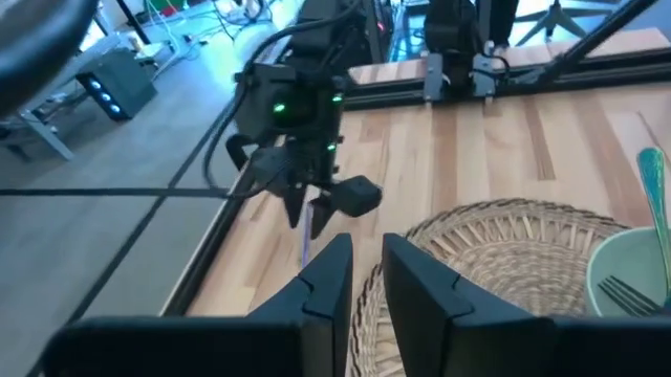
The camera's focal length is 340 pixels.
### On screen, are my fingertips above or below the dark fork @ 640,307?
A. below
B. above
B

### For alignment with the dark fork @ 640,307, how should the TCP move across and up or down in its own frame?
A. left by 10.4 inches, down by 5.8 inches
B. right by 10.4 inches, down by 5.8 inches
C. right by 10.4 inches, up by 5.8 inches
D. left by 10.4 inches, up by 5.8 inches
B

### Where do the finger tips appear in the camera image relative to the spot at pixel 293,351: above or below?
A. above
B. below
A

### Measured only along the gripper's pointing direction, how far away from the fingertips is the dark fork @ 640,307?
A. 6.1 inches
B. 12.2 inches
A

